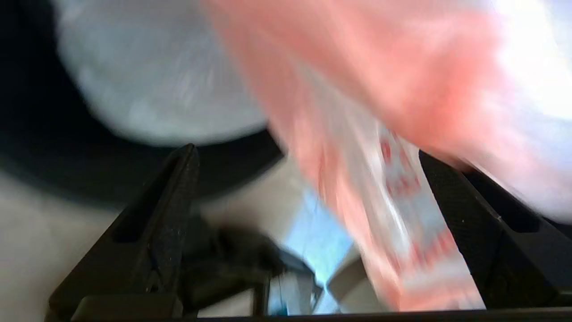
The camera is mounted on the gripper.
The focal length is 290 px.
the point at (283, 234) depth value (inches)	35.7
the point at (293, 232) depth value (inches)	37.0
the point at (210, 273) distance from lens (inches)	17.5
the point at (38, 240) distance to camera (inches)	19.2
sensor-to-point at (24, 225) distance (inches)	18.2
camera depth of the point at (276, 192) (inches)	30.6
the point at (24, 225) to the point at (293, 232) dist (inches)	25.9
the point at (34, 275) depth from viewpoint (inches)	20.4
